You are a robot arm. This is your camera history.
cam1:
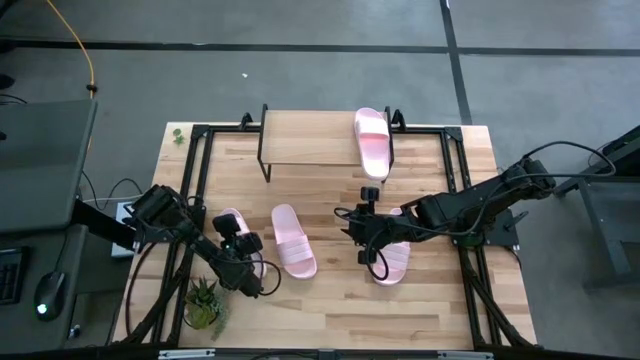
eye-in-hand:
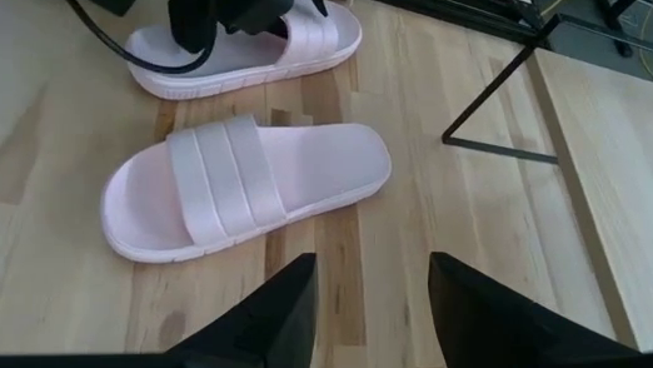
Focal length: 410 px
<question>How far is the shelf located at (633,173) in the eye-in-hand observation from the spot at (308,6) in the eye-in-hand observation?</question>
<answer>32.5cm</answer>
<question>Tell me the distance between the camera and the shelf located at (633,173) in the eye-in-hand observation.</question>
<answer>31.6cm</answer>
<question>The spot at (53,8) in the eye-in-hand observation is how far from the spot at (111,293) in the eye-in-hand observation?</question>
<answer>28.1cm</answer>
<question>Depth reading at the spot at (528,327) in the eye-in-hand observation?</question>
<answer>6.3cm</answer>
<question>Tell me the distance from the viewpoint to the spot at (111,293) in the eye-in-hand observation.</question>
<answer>29.2cm</answer>
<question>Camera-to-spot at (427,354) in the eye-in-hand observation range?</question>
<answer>34.2cm</answer>
